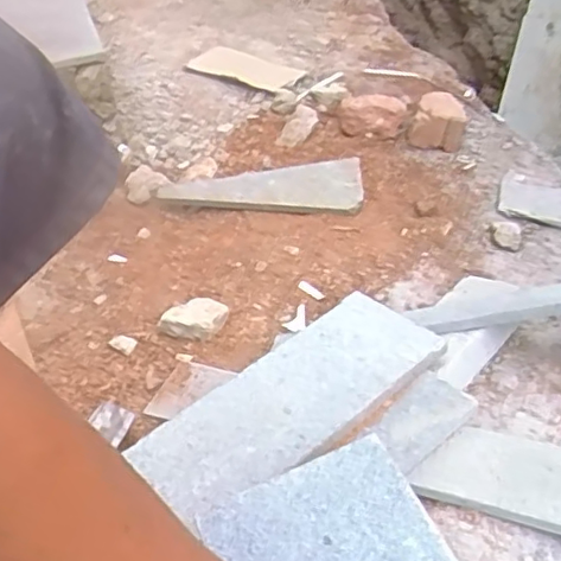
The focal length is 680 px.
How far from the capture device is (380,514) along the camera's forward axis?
0.488 m

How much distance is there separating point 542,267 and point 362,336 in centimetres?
33.4

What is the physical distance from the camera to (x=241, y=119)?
3.822ft

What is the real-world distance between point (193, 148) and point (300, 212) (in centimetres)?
23.3

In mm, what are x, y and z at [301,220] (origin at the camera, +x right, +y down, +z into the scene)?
(31, -87, 974)

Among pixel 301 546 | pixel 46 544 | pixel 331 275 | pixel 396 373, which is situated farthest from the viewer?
pixel 331 275

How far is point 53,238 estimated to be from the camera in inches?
14.22

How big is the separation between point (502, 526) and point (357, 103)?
757mm

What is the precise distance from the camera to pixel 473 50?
7.310ft

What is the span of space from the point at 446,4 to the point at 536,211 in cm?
157.8

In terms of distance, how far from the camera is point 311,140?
1.115 m

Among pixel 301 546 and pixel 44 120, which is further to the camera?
pixel 301 546

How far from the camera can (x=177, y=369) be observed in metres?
0.741

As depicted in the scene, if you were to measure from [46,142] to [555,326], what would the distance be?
62.6cm

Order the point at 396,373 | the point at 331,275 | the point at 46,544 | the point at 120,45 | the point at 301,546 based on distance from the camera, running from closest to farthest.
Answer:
the point at 46,544, the point at 301,546, the point at 396,373, the point at 331,275, the point at 120,45

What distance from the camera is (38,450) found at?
234 mm

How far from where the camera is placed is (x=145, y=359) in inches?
29.87

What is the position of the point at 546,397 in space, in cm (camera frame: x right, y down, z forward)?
(26.1, 11.5, 66.9)

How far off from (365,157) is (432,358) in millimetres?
502

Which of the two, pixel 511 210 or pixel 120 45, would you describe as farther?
pixel 120 45

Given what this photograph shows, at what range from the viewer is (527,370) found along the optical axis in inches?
27.75

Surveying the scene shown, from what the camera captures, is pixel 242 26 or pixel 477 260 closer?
pixel 477 260

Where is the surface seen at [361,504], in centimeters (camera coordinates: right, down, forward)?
(5.8, 16.1, 49.4)
